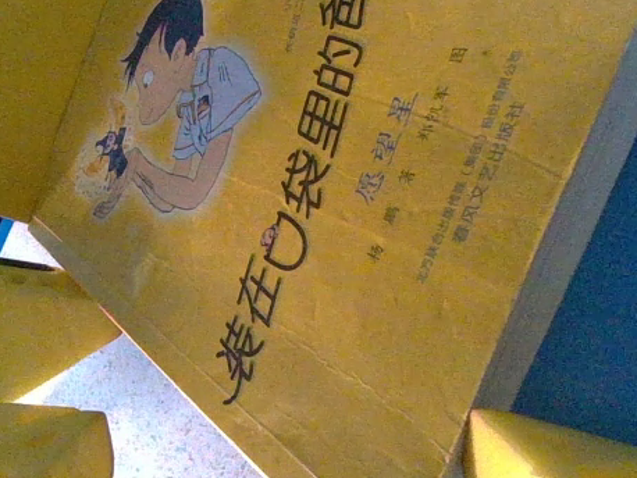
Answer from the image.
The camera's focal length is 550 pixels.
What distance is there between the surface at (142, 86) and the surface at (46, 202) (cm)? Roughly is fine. 7 cm.
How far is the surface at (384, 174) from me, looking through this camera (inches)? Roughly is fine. 5 in.
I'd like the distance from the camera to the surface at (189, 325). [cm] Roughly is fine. 15 cm.
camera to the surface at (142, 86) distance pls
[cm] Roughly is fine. 19 cm.
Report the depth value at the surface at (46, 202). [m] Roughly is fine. 0.23 m.
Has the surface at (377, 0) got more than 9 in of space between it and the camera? No.
